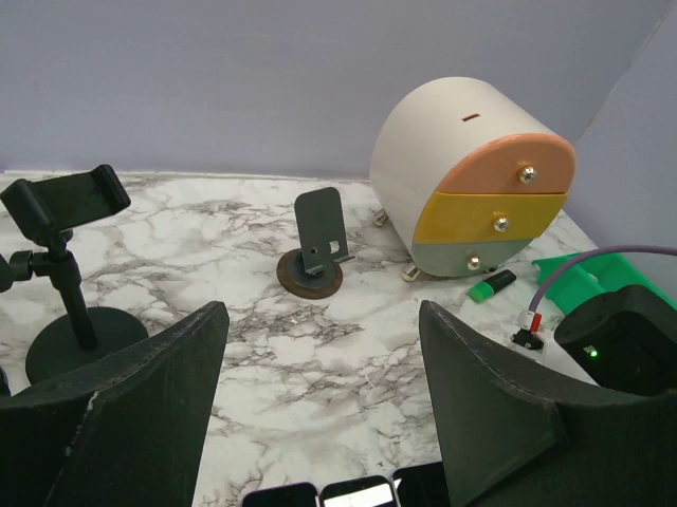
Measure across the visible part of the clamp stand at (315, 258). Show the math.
True size ≈ 15.2 cm
Edge pixels: (304, 297), (335, 188)
Size in pixels = √((335 − 304)² + (297 − 188)²) = 113 px
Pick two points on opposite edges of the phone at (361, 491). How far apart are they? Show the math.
True size ≈ 6.7 cm
Edge pixels: (323, 491), (391, 491)
Size in pixels = 391 − 323 = 68 px
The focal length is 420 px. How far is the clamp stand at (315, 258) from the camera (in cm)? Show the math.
Distance = focal length × true size / size in pixels = 420 × 15.2 / 113 = 56.5 cm
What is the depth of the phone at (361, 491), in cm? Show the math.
Distance = focal length × true size / size in pixels = 420 × 6.7 / 68 = 41.4 cm
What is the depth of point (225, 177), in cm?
70.7
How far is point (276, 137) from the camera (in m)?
0.697
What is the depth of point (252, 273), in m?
0.569
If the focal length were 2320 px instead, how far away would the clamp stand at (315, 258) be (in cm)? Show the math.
Distance = focal length × true size / size in pixels = 2320 × 15.2 / 113 = 312.1 cm
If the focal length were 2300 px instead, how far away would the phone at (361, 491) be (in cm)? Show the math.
Distance = focal length × true size / size in pixels = 2300 × 6.7 / 68 = 226.6 cm
